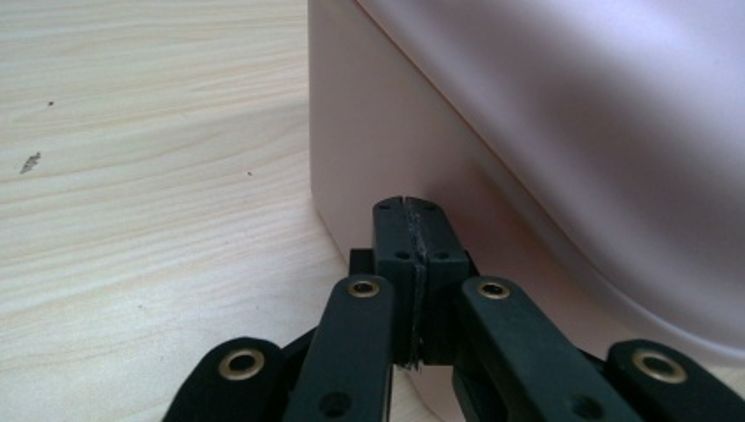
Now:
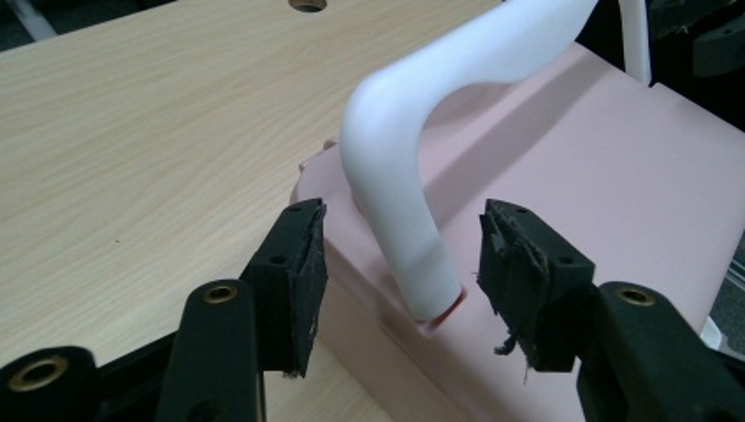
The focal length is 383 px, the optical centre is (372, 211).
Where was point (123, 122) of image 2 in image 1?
[288, 55]
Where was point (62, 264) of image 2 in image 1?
[183, 181]
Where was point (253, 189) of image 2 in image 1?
hidden
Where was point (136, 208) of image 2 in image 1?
[279, 143]
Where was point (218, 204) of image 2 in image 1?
hidden
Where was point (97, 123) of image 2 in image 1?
[261, 51]
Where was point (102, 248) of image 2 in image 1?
[231, 177]
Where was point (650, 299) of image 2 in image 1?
on the gripper
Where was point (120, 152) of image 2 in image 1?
[277, 82]
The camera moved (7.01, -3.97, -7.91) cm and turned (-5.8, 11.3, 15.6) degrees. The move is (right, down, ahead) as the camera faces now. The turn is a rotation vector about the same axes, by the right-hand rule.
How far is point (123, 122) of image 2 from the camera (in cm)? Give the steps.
Same point in image 1: (288, 55)
Lens distortion: small
With the camera's turn undone = (288, 55) rotated by (5.8, -11.3, -15.6) degrees = (148, 37)
Shift in y = 37 - 122 = -85 px
Pixels from centre = 37 - 211 = -174 px
Depth = (focal length * move down - pixels from centre * move ahead) / shift = (383 * (-3.97) - (-174) * (-7.91)) / (-85) = (-1520.51 - 1376.34) / (-85) = -2896.85 / (-85) = 34.1 cm
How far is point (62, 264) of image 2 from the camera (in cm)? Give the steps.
Same point in image 1: (183, 181)
Lens distortion: small
With the camera's turn undone = (183, 181) rotated by (5.8, -11.3, -15.6) degrees = (70, 206)
Shift in y = 206 - 264 = -58 px
Pixels from centre = 206 - 211 = -5 px
Depth = (focal length * move down - pixels from centre * move ahead) / shift = (383 * (-3.97) - (-5) * (-7.91)) / (-58) = (-1520.51 - 39.55) / (-58) = -1560.06 / (-58) = 26.9 cm
